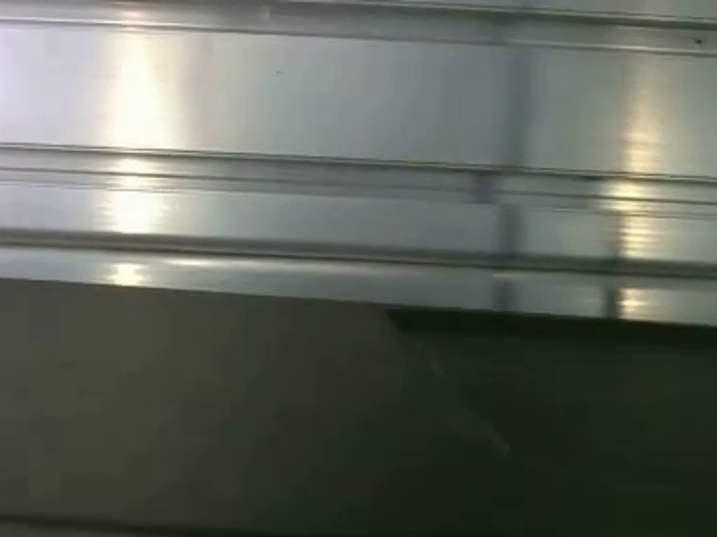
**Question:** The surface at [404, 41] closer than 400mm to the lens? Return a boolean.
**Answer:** True

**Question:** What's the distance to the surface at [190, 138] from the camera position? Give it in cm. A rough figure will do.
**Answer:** 21cm

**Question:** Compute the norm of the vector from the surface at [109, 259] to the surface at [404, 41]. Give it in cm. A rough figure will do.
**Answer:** 10cm

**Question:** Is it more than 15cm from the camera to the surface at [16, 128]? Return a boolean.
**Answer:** True

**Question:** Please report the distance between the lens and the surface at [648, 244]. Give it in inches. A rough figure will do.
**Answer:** 9in

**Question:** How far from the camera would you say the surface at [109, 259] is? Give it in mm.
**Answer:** 223mm

